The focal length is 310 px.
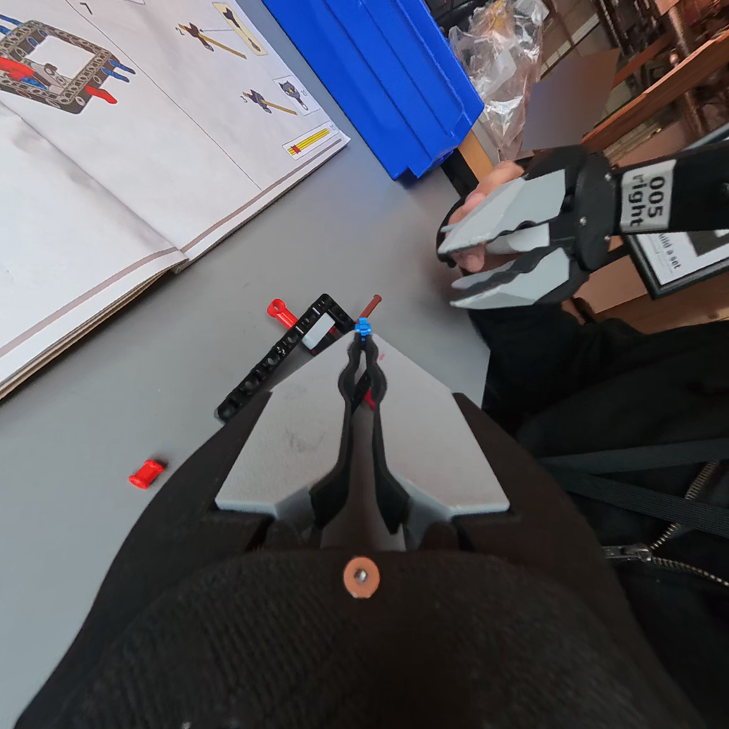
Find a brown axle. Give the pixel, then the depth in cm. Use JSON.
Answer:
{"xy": [371, 305], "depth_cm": 19.6}

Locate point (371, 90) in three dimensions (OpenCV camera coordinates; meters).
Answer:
(0.007, -0.292, 0.326)

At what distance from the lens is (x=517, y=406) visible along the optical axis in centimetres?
42.6

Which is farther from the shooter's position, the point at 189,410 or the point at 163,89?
the point at 163,89

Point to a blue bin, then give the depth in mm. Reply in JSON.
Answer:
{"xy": [386, 79], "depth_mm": 313}

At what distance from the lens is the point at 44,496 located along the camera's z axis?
0.095 metres

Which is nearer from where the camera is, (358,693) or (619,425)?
(358,693)

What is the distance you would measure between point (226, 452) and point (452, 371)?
0.255 m

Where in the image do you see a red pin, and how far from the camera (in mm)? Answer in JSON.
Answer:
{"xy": [278, 310], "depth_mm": 158}

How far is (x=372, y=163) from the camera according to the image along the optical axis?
1.164 ft

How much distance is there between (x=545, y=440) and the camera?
0.931 ft

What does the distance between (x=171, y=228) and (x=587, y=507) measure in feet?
1.044

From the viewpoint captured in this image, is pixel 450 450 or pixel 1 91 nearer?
pixel 450 450

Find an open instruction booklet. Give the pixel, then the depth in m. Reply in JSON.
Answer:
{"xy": [118, 165], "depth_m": 0.145}

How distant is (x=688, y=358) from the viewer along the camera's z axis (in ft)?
0.872

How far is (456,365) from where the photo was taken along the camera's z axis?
31.2 cm

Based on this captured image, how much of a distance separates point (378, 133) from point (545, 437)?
0.371 m

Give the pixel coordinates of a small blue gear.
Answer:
(362,327)

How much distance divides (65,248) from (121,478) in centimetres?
8.6

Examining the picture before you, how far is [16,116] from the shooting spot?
120mm

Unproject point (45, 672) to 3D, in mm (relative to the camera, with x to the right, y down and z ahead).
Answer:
(-87, 84, 83)

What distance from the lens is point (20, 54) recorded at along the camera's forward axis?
5.26 inches
